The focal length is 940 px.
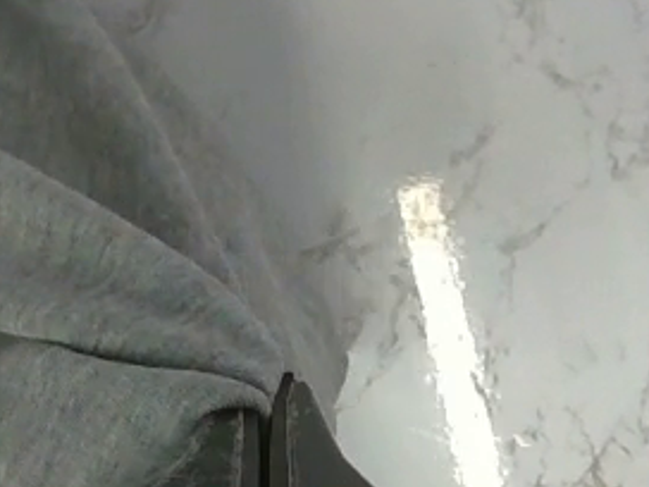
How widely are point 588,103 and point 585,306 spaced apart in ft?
0.21

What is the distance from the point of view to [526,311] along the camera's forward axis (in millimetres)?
305

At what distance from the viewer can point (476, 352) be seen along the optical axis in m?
0.31

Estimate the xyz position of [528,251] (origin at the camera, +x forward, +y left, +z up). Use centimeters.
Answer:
(30.2, -6.5, -0.3)

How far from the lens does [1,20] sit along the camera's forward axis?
0.25 m

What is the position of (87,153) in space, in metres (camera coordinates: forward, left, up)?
(0.231, 0.059, 0.022)

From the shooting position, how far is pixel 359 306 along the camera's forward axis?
305 millimetres

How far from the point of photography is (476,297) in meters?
0.30

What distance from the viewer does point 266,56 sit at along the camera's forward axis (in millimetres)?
294

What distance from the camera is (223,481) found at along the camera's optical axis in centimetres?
9.9

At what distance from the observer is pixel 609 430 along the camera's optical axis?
1.018ft

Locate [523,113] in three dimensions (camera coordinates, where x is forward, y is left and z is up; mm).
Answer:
(296, -62, 40)

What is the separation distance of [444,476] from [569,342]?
6.1cm

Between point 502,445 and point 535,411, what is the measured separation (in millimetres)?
16

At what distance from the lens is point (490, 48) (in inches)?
11.56

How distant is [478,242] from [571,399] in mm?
61
